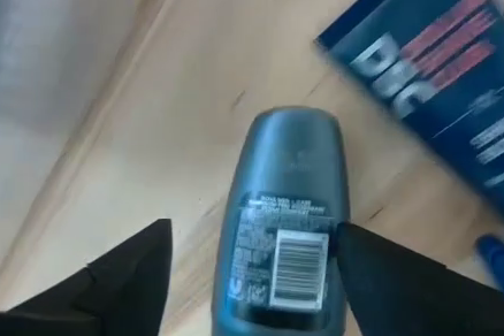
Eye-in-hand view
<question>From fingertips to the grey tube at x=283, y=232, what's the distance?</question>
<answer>9 millimeters.</answer>
